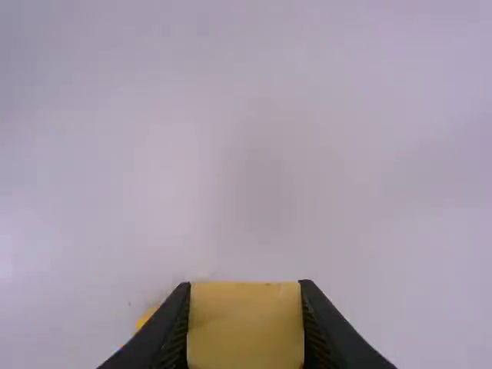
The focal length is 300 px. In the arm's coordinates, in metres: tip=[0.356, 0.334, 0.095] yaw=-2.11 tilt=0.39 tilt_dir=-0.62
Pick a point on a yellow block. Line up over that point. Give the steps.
Yellow block: at (244, 326)
Spot straight below the gripper: (249, 298)
Offset right in the picture: about -0.001 m
Offset up in the picture: about -0.002 m
Picture right, in the arm's axes = (cos(yaw), sin(yaw)) = (cos(-2.11), sin(-2.11)) = (-0.513, -0.858)
Picture up, in the arm's axes = (-sin(yaw), cos(yaw)) = (0.858, -0.513)
Move = offset right * picture right + offset up * picture up = -0.001 * (-0.513, -0.858) + (-0.002) * (0.858, -0.513) = (-0.001, 0.002) m
Goal = tip + move = (0.356, 0.334) + (-0.001, 0.002) = (0.355, 0.336) m
Length of the move = sqrt((-0.001)^2 + 0.002^2) = 0.002 m
Lined up before moving (within 0.02 m)? 0.002 < 0.02, so yes
